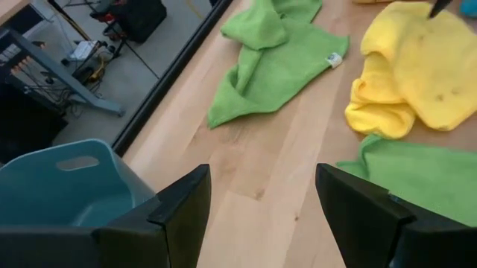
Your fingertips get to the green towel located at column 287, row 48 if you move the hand 70mm to the right, 57mm up and 353mm forward.
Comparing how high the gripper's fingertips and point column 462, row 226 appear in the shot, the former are higher.
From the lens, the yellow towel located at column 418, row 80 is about 273mm away.
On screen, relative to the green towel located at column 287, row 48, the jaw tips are lower.
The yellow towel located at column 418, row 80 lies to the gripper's right.
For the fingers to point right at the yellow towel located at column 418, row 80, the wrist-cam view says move up.
